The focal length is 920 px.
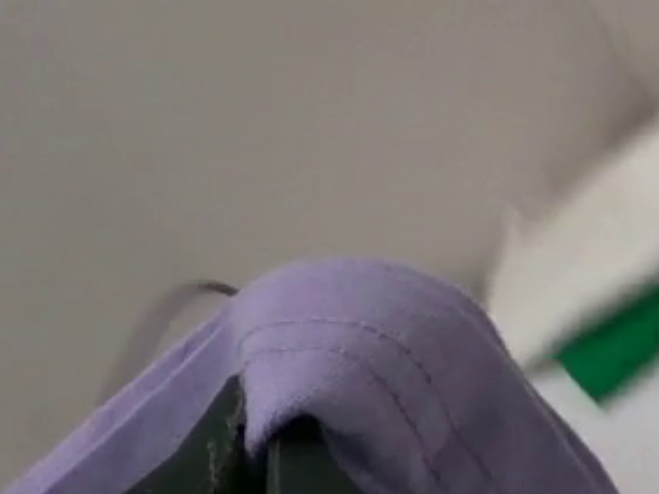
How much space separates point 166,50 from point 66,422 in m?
0.361

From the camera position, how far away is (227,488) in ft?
0.311

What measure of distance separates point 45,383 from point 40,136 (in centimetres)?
23.2

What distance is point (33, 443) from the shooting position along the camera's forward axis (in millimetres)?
853

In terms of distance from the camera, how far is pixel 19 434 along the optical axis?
84.5 cm

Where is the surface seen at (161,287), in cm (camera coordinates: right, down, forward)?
(-15.7, 3.8, 85.2)

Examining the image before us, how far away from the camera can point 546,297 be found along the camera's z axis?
81.5 centimetres

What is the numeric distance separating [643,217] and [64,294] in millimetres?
508

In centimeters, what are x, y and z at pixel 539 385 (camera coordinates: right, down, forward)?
(18.5, 12.3, 81.1)

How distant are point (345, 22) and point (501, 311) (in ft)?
0.993

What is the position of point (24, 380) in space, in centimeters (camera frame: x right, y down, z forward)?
(-28.2, 12.4, 83.1)

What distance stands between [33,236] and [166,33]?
210mm

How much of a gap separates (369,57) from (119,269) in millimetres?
302

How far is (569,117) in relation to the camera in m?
0.953

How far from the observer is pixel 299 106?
2.779 ft

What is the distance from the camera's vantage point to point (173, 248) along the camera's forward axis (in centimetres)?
84.5

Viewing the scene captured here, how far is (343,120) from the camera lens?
0.867 m

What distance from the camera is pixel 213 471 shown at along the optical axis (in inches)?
3.91
